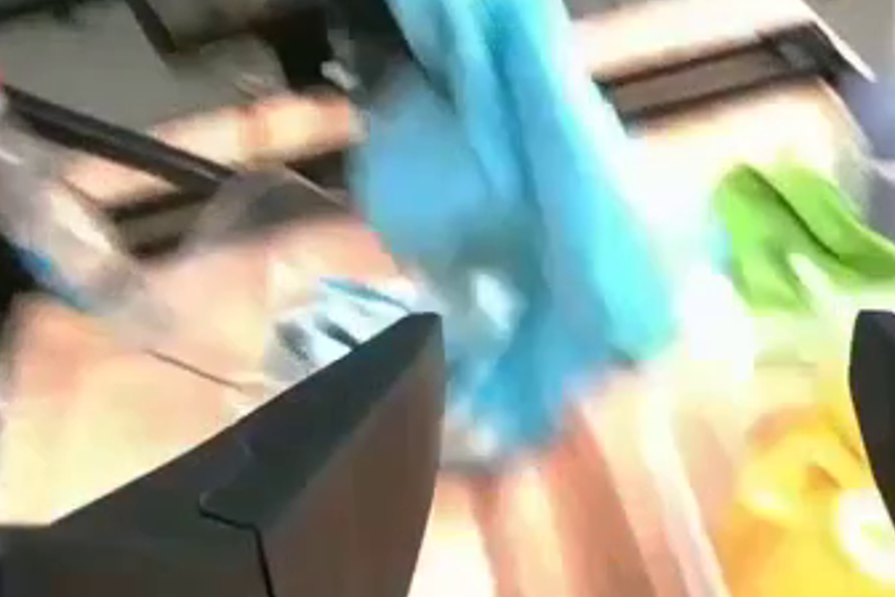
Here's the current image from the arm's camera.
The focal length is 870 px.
Lining my fingers up with the blue towel at column 512, row 161 takes a sideways move of 2.7 cm left.
Along the tool axis, the blue towel at column 512, row 161 sits beyond the tool tip by 10.3 cm.
